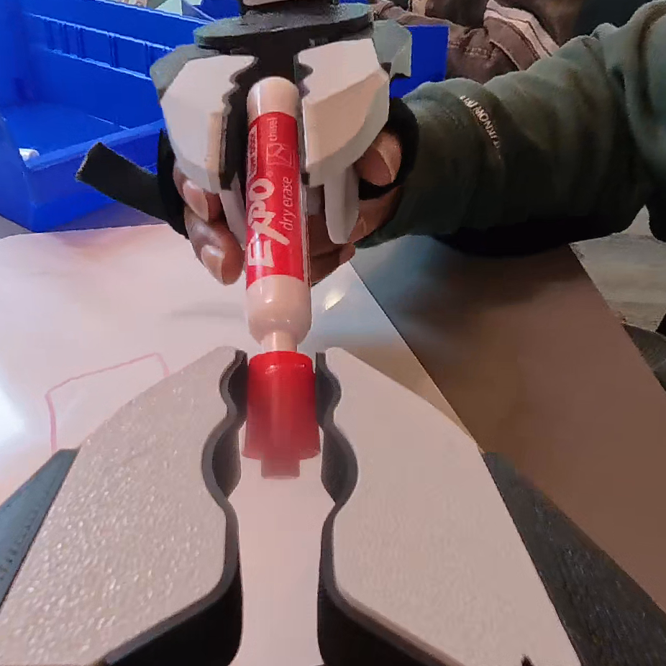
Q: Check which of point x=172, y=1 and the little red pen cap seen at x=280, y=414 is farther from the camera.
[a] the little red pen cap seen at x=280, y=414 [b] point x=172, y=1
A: b
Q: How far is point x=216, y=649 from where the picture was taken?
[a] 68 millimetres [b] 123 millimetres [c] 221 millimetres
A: a
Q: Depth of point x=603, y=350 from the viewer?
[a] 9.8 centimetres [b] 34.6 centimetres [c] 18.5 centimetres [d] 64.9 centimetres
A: b
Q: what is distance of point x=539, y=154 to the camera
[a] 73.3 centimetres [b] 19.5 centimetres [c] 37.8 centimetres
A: c
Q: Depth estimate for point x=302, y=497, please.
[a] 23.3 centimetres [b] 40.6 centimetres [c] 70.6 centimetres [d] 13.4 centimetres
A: a
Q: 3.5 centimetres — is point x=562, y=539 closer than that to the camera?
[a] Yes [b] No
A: b
